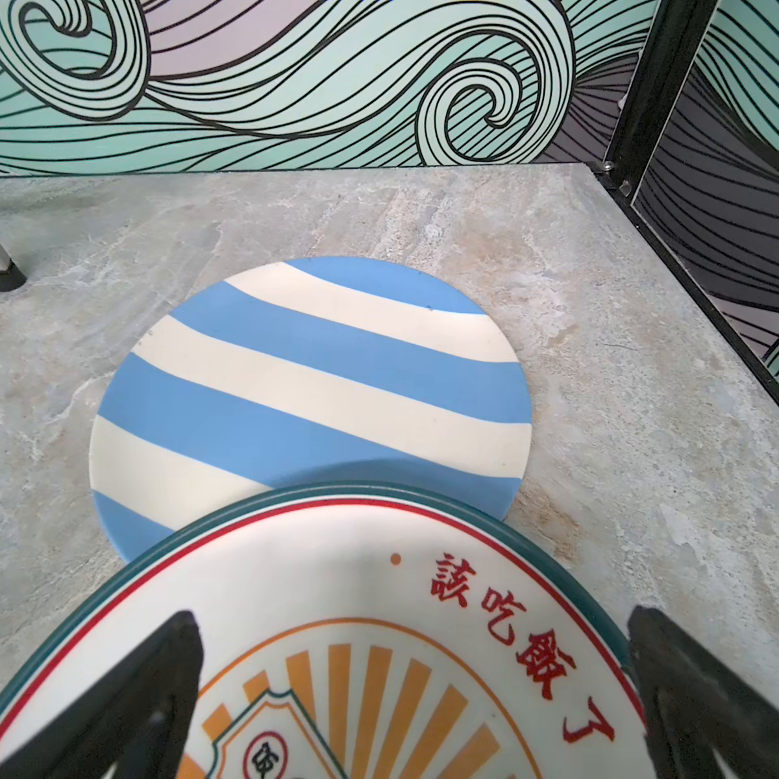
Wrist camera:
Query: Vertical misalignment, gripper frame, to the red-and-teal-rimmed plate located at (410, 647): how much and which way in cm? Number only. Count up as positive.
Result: -5.1
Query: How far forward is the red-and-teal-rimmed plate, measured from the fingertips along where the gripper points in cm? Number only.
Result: 3.2
